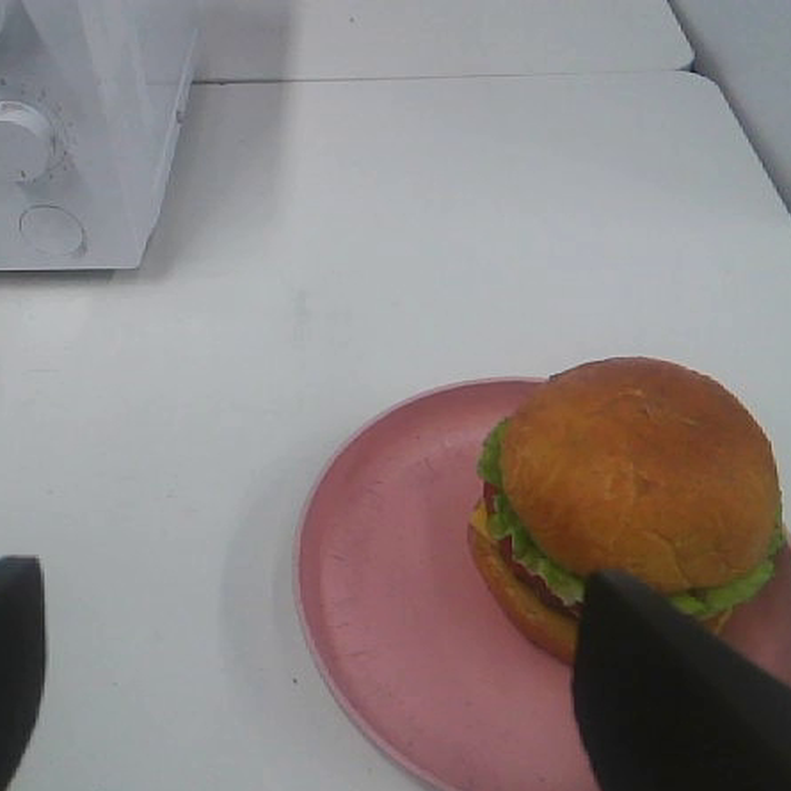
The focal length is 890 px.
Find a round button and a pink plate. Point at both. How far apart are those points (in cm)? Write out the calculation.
Round button: pixel (48, 226), depth: about 50.5 cm
Pink plate: pixel (416, 649), depth: about 36.7 cm
Offset across the image: about 27.8 cm
Depth offset = 50.5 - 36.7 = 13.8 cm
Total distance = sqrt(offset across the image^2 + depth offset^2) = sqrt(27.8^2 + 13.8^2) = 31.0 cm
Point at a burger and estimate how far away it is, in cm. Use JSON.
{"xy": [633, 466], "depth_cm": 31.2}
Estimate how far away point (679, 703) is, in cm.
9.8
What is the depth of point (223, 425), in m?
0.46
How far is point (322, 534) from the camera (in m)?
0.40
